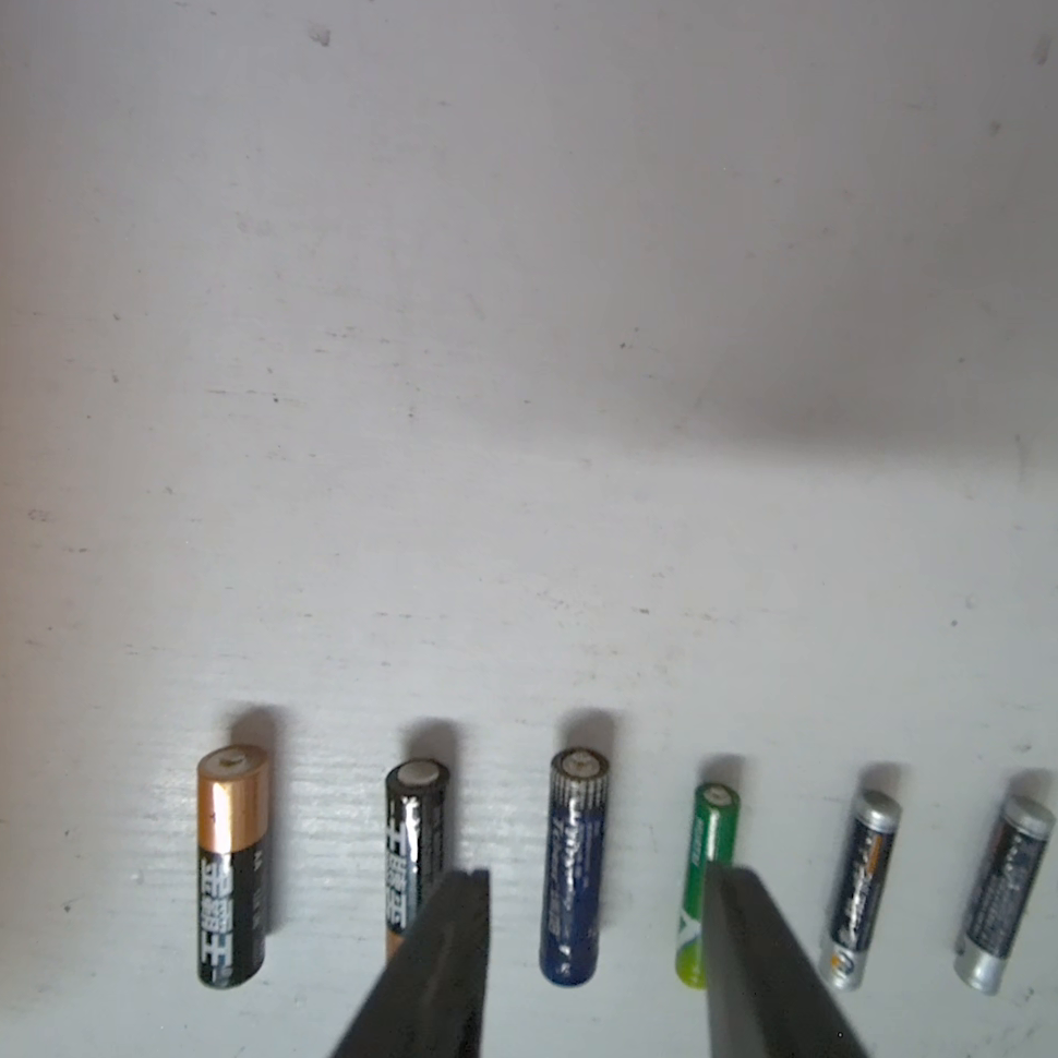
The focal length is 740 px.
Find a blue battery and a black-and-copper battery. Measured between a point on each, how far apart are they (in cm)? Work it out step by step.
Blue battery: at (577, 769), depth ≈ 15.8 cm
Black-and-copper battery: at (235, 769), depth ≈ 15.6 cm
Offset across the image ≈ 7.3 cm
Depth offset = 15.8 - 15.6 = 0.2 cm
Distance = √(offset across the image² + depth offset²) = √(7.3² + 0.2²) = 7.3 cm
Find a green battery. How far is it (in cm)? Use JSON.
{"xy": [714, 818], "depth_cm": 16.0}
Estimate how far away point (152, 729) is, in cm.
16.4
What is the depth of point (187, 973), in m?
0.17
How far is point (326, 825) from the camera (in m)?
0.17
